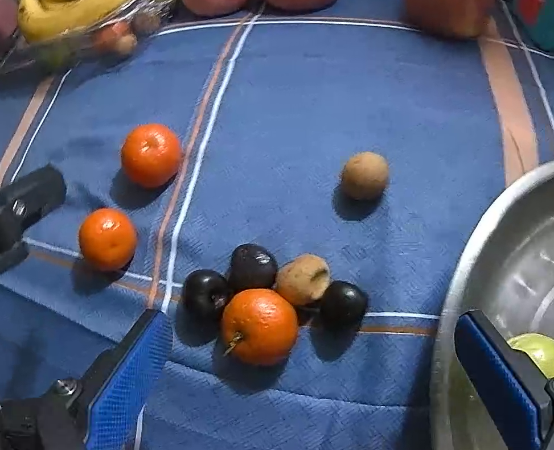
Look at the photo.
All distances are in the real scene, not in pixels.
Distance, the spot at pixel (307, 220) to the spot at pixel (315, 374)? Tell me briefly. About 8.2 cm apart.
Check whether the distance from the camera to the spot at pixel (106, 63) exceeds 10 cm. Yes.
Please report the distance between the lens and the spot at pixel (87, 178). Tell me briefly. About 23.1 cm.
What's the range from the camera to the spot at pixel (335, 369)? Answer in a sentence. That's 15.7 cm.
